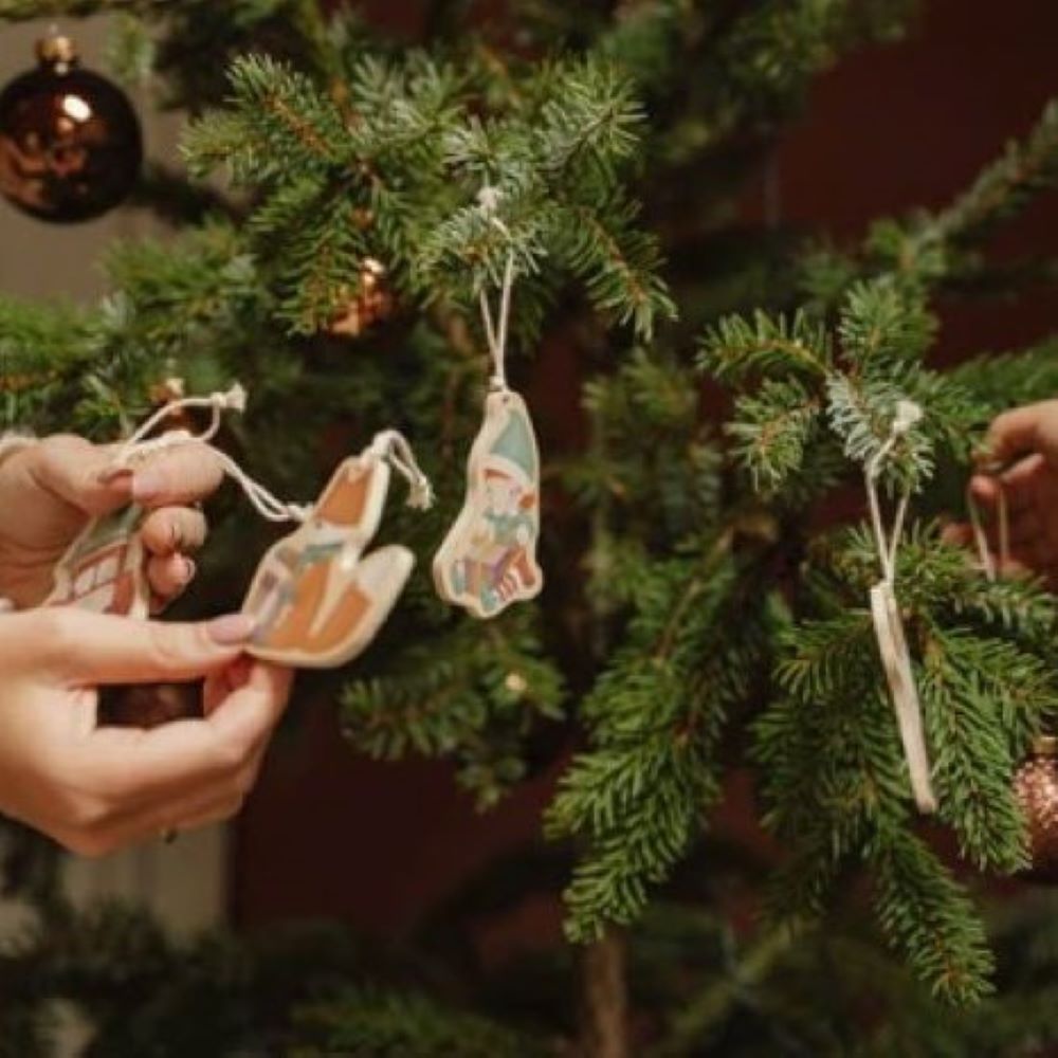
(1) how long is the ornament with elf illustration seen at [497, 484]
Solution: 0.133 m.
